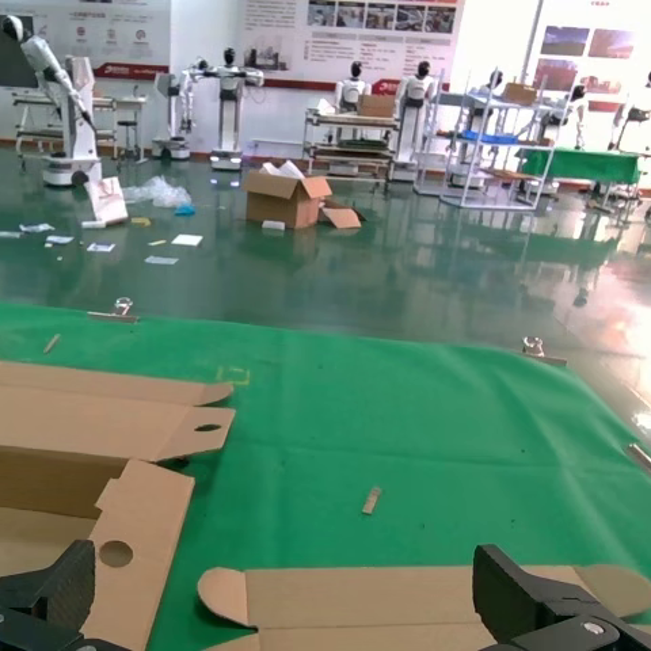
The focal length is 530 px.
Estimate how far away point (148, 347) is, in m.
0.691
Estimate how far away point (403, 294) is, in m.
3.047
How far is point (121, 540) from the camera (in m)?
0.326
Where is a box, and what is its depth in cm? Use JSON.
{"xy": [284, 200], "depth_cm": 405.6}
